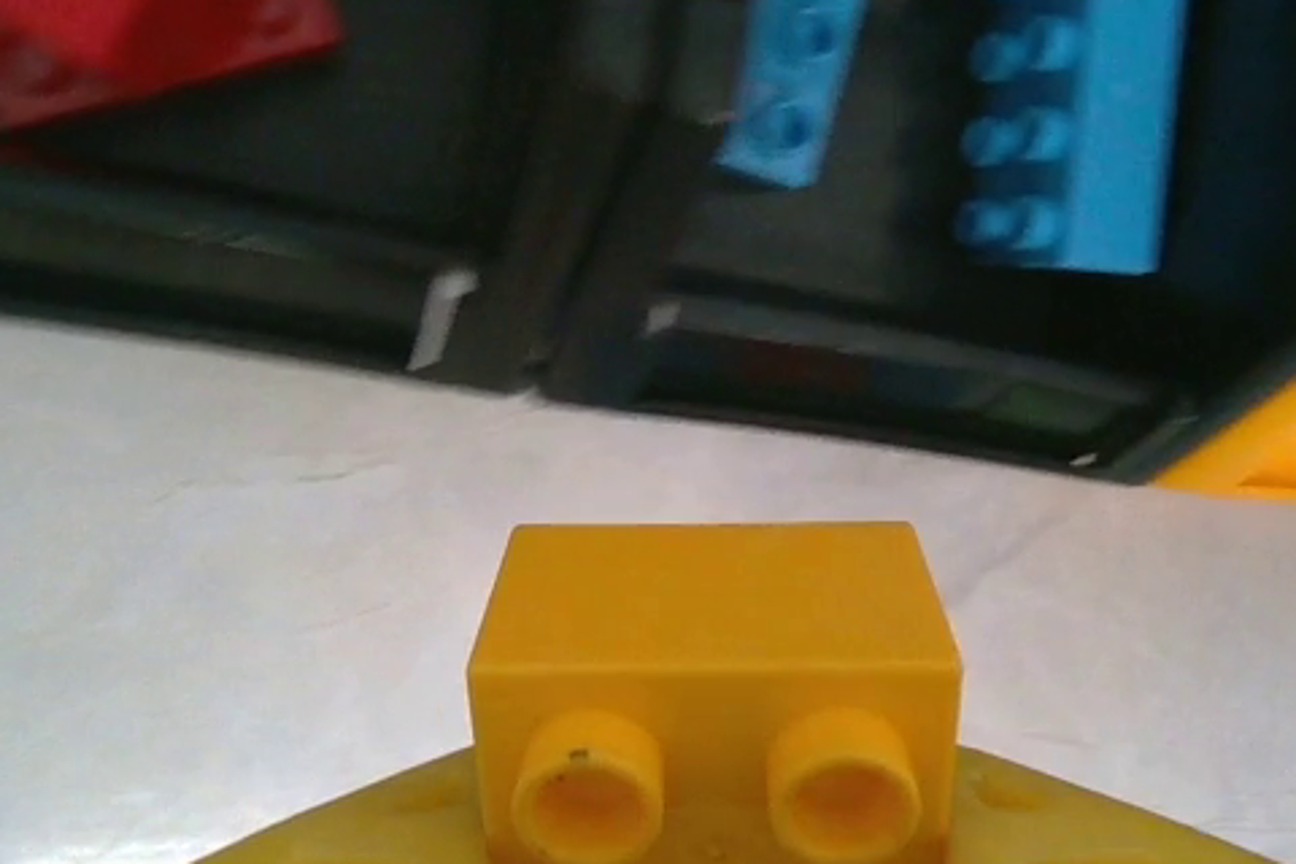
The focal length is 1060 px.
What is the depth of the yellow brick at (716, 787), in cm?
7.0
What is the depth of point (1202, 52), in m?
0.191
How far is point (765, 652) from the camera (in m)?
0.066
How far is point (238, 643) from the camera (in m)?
0.185
